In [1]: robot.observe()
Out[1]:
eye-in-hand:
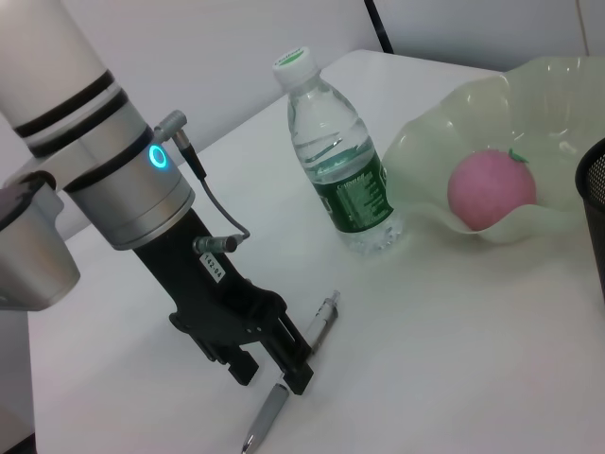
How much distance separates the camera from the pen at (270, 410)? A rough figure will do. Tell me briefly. Somewhere near 16 inches.
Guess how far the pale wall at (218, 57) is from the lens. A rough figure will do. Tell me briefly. Somewhere near 32 inches.
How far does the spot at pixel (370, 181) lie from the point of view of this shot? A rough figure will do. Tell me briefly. About 18 inches.
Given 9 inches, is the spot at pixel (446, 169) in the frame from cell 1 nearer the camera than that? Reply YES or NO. NO.
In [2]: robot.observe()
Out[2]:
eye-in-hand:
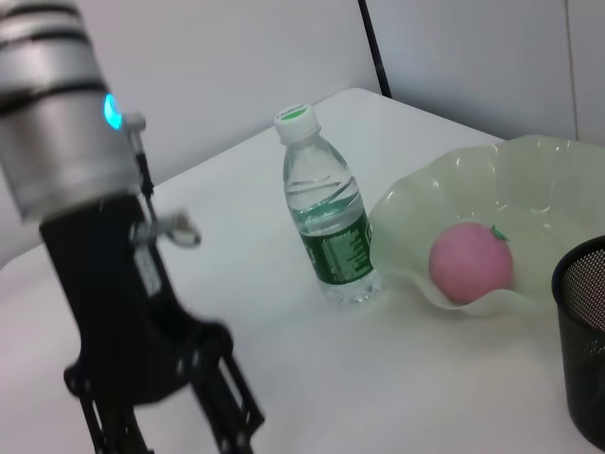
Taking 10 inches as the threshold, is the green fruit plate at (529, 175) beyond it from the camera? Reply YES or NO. YES.
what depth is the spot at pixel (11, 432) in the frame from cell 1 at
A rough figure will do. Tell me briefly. Close to 49 inches.
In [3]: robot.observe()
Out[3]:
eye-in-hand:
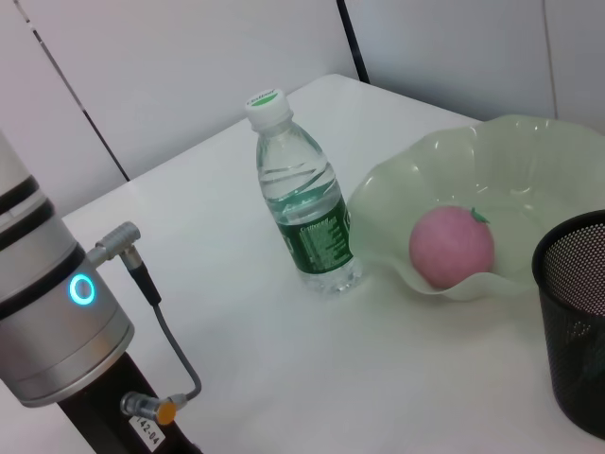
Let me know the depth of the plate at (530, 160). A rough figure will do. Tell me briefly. Around 20 inches.
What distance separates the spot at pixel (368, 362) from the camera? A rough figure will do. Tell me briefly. Depth: 17 inches.
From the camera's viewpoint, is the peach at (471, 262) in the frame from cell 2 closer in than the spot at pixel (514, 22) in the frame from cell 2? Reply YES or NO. YES.
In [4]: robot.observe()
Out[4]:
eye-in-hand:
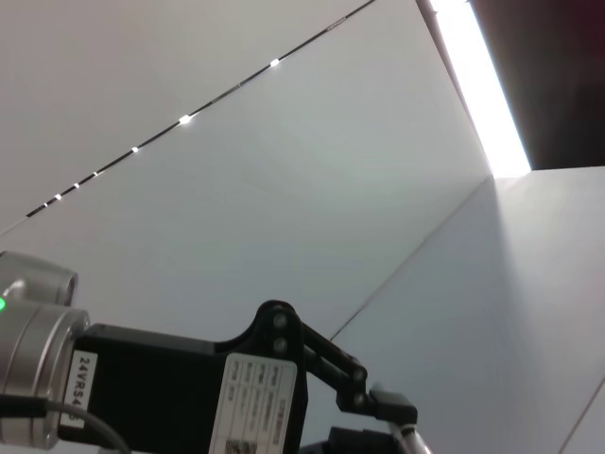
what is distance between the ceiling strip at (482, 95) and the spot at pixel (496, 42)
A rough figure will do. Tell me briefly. Around 9 inches.
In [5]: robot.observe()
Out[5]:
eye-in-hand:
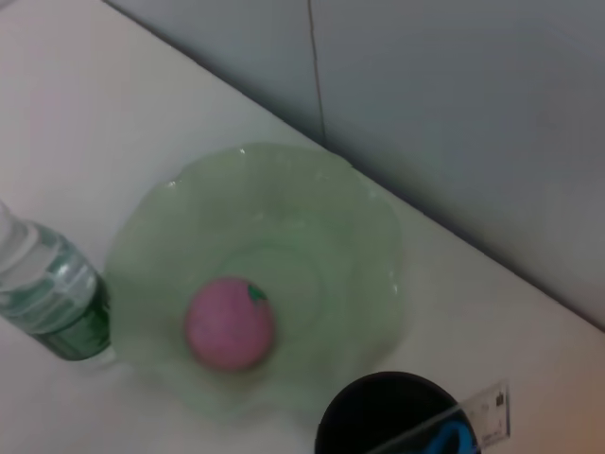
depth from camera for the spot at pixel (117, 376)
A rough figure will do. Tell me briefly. About 17 inches.
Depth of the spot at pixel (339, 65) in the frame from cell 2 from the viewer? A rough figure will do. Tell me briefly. 35 inches.
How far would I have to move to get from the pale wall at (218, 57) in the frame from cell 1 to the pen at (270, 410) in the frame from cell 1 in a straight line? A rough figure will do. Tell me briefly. Approximately 23 inches.
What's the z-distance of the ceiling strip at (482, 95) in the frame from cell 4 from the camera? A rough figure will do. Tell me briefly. Looks like 87 inches.
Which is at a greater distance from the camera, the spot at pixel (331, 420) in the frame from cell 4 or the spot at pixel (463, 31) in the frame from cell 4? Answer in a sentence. The spot at pixel (463, 31) in the frame from cell 4 is the farther one.
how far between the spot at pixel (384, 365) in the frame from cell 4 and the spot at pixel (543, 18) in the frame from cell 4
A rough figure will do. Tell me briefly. Straight line: 70 inches.
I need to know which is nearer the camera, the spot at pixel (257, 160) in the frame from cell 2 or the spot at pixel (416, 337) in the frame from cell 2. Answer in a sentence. The spot at pixel (416, 337) in the frame from cell 2 is closer.
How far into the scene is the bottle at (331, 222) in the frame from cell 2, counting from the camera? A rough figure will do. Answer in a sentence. The depth is 18 inches.
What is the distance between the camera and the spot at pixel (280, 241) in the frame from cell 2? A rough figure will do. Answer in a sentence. It's roughly 24 inches from the lens.
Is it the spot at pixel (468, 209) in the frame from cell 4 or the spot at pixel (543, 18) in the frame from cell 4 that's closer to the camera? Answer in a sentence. The spot at pixel (468, 209) in the frame from cell 4 is closest.
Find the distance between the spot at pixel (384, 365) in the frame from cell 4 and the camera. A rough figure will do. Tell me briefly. Around 30 inches.
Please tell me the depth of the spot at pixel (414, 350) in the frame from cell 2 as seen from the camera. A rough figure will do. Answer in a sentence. It's about 17 inches away.
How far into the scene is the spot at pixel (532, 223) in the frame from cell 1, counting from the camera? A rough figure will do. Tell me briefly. About 15 inches from the camera.
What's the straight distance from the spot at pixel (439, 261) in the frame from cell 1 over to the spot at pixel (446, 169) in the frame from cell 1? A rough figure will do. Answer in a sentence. I get 4 inches.
